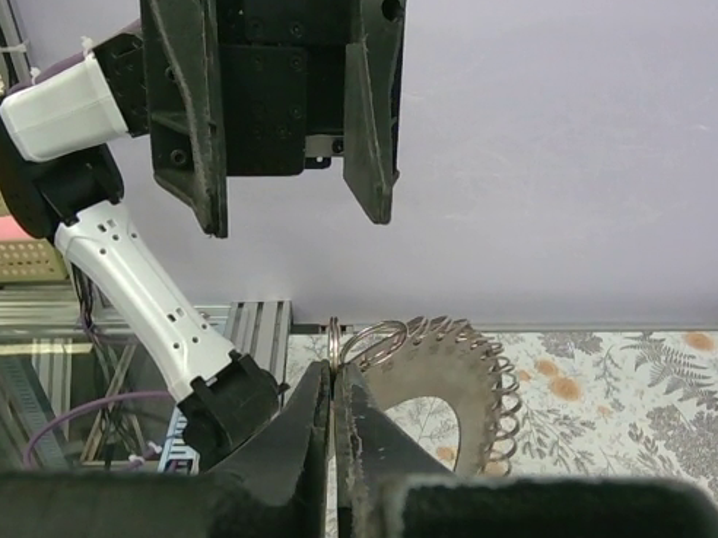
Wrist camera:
### The spot at x=518, y=34 is how far from the camera? Measure in centimeters. No need to be exact. Write numbers in words.
Sixty-seven centimetres.

### The spot at x=320, y=384 is how far from the camera? Measure in centimeters. No need to be exact. Write numbers in words.
Twelve centimetres.

### The spot at x=511, y=165 is how far from the camera? Measure in centimeters. No need to be exact. Write numbers in words.
Seventy-five centimetres.

### The spot at x=86, y=95 is how far from the camera? Measure in centimeters. No need to be exact. Write numbers in words.
Thirty-nine centimetres.

### The spot at x=450, y=442 is how far from the camera? Measure in centimeters. No need to be exact. Write numbers in words.
Sixty-five centimetres.

